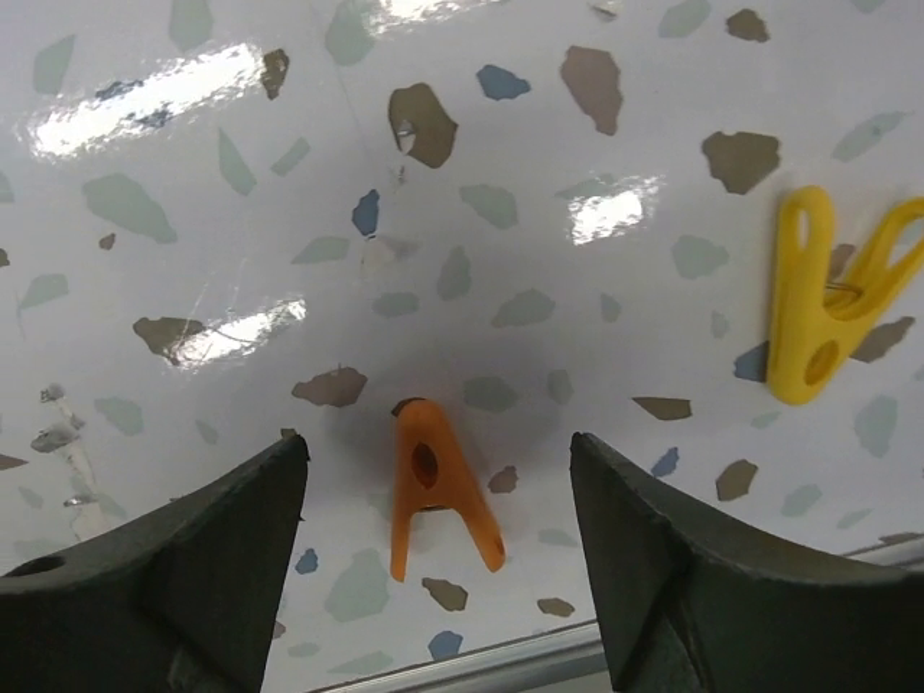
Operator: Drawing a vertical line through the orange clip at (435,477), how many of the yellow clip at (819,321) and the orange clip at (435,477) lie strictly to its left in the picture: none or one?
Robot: None.
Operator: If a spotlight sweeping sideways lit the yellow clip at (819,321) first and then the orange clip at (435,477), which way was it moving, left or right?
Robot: Left.
